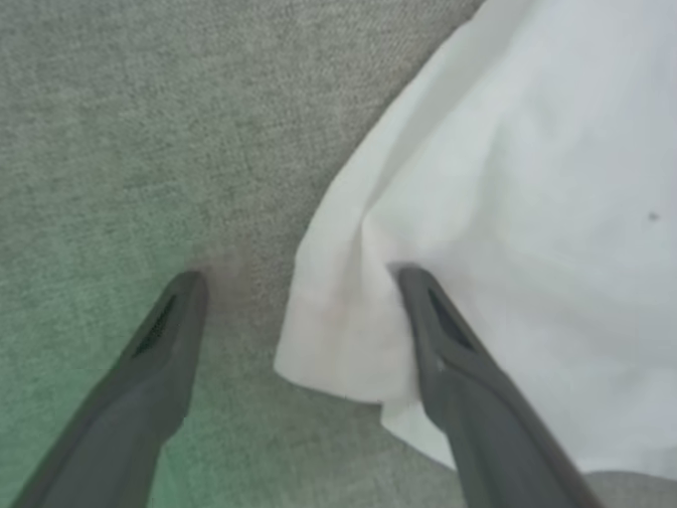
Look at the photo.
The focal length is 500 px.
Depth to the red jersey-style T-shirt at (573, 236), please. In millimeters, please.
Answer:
115 mm.
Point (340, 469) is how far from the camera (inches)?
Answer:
That's 4.6 in.
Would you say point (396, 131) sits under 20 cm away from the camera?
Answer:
Yes
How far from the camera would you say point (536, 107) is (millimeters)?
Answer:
That's 109 mm.
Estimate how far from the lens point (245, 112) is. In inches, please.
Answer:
About 4.1 in from the camera.
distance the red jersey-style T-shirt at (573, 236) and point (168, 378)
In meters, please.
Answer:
That's roughly 0.091 m.
